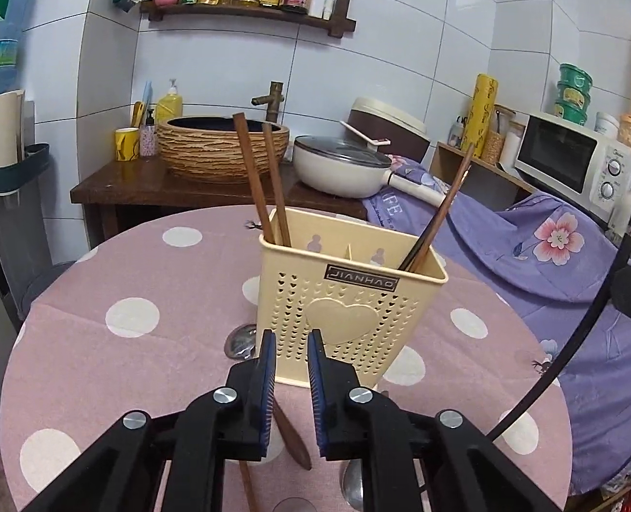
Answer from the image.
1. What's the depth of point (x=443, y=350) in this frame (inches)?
14.3 inches
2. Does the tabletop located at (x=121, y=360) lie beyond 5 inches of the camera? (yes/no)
yes
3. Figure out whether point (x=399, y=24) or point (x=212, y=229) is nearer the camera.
point (x=212, y=229)
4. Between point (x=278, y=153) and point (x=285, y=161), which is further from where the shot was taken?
point (x=285, y=161)
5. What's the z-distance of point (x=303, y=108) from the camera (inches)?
40.8 inches
